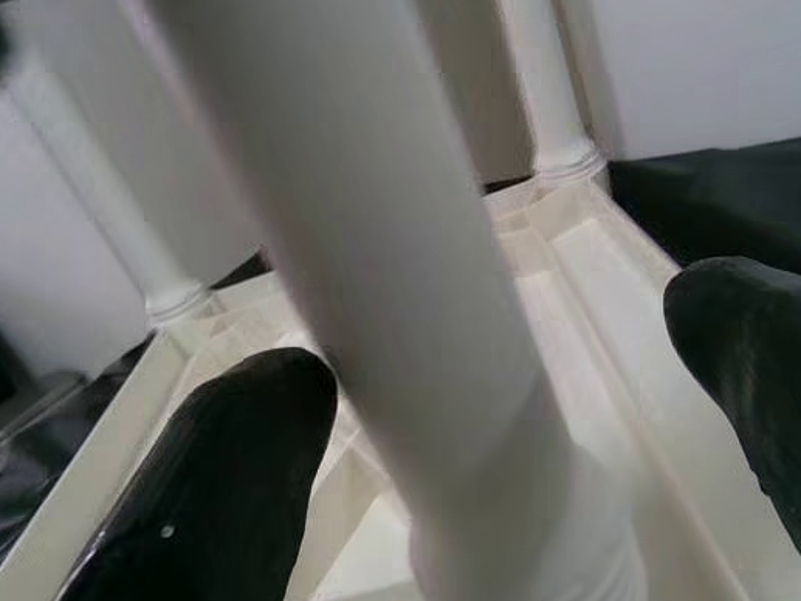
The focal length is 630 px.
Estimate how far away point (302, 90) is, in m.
0.068
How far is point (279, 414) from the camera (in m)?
0.083
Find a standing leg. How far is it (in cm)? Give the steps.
Location: (411, 326)
Edges: (296, 307), (486, 210)
Apparent size = sqrt((486 - 296)**2 + (307 - 210)**2) = 213 px
Actual size ~ 2.9 cm
Depth = focal length * actual size / apparent size = 630 * 2.9 / 213 = 8.6 cm
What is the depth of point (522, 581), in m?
0.096
